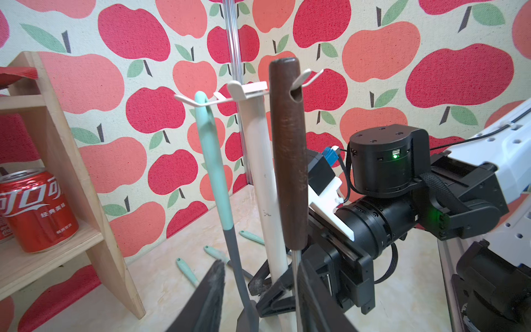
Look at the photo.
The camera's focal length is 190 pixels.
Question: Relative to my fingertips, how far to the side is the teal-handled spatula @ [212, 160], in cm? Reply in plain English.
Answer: Roughly 3.7 centimetres left.

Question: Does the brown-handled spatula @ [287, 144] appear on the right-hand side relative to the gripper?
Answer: Yes

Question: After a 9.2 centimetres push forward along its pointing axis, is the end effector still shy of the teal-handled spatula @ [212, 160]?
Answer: No

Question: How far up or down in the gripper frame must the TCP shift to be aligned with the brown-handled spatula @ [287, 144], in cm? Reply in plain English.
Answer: It's 5.2 centimetres up.

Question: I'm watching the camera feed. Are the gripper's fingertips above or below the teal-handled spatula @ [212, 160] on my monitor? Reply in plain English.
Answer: In the picture, the gripper's fingertips are below the teal-handled spatula @ [212, 160].

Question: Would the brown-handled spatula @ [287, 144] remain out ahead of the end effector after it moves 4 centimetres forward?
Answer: No

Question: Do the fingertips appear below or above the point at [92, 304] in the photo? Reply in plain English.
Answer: The fingertips appear above the point at [92, 304] in the photo.

